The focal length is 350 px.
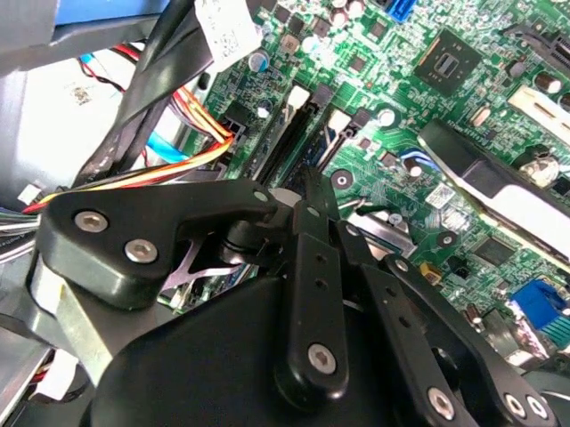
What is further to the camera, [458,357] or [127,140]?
[127,140]

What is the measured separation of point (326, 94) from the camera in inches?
5.73

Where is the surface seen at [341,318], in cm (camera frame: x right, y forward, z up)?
(1.3, 7.8, -2.4)

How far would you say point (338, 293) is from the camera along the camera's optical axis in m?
0.086

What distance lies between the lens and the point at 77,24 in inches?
2.89

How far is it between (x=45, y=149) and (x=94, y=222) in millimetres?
164

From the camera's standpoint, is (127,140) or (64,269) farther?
(127,140)

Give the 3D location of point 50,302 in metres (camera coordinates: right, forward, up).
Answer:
(-0.053, 0.079, -0.021)

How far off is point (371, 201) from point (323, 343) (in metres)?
0.135

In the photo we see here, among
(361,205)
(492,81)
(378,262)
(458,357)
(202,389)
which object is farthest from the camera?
(361,205)

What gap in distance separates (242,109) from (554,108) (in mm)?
136

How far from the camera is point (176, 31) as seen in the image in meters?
0.099

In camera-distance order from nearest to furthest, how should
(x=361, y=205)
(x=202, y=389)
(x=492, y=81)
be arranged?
(x=202, y=389), (x=492, y=81), (x=361, y=205)

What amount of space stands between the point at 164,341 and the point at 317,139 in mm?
130

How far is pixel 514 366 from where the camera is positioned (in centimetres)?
21.3

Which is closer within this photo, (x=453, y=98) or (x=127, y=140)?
(x=127, y=140)

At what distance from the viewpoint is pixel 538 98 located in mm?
148

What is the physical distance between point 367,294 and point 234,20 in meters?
0.078

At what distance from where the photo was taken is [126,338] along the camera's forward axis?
6.8 cm

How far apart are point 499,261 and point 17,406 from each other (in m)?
0.287

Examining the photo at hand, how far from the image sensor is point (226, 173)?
18.8 centimetres

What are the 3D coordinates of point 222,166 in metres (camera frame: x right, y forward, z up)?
(-0.029, 0.164, 0.020)

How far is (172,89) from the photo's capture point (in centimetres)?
9.9
